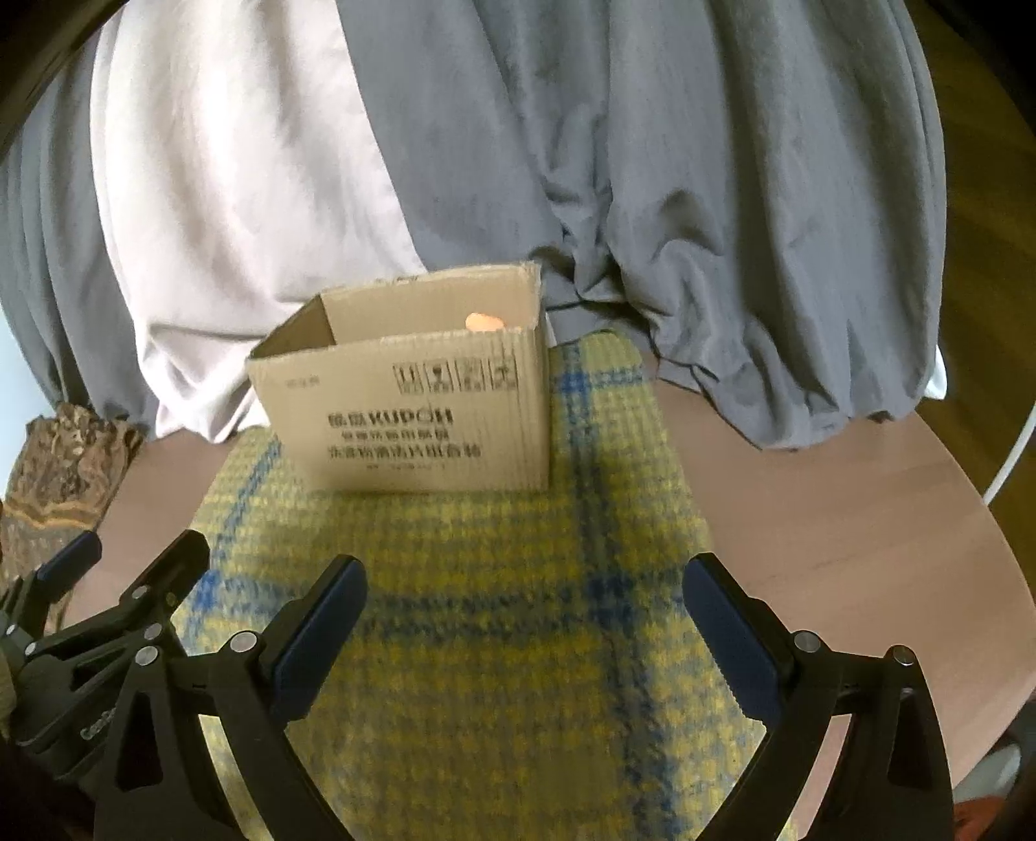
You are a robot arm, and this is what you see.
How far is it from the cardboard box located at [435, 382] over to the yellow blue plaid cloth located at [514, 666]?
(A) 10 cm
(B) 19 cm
(B)
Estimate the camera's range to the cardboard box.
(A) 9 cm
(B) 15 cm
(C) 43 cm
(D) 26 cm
(D)
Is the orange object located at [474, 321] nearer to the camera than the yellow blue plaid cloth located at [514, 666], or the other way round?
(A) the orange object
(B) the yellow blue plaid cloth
(B)
